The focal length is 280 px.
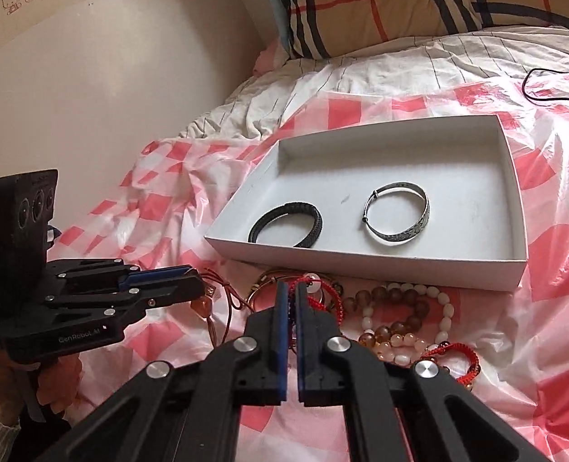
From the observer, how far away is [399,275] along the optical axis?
0.181 meters

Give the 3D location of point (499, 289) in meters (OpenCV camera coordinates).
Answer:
(0.141, 0.040, 0.141)

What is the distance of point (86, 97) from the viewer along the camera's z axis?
0.593m

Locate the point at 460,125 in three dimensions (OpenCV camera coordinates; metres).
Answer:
(0.184, -0.109, 0.234)

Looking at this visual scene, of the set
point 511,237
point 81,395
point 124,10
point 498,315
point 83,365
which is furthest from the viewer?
point 124,10

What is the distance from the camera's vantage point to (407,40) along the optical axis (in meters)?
0.602

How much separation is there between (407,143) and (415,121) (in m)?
0.030

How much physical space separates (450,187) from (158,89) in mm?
902

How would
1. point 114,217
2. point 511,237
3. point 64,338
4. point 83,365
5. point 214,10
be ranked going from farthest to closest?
point 214,10
point 114,217
point 83,365
point 511,237
point 64,338

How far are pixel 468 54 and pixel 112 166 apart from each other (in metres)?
0.989

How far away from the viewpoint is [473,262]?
5.38 inches

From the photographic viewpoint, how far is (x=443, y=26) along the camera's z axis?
1.727ft

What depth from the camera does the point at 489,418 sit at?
0.042 meters

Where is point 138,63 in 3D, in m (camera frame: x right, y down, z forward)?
(-0.479, -0.539, 0.695)

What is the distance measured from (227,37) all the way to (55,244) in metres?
0.998

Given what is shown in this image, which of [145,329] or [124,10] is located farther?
[124,10]

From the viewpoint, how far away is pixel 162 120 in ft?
2.638

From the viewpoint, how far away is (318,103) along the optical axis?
0.425 metres

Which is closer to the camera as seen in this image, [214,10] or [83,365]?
[83,365]

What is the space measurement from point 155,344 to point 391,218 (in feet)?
0.807

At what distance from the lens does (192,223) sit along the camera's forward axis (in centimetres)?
36.0

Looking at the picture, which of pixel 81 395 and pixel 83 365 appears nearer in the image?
pixel 81 395

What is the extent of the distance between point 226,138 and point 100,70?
0.494 m
